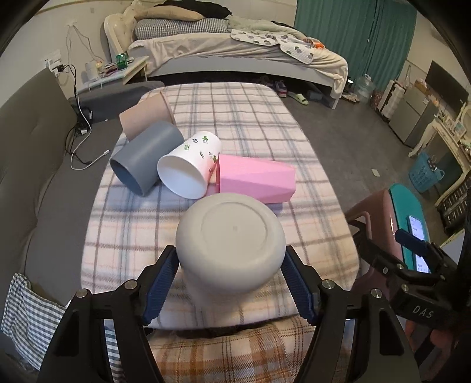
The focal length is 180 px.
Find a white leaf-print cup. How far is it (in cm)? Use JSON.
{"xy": [188, 171], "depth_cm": 21.1}
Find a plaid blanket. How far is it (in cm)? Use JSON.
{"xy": [235, 118], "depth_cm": 36.2}
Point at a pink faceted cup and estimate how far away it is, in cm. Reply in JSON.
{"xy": [256, 183], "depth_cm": 20.3}
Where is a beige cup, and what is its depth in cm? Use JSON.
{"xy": [144, 116], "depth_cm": 25.2}
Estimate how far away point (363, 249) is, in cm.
12.3
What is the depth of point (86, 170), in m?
0.525
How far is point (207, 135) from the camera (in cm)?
24.2
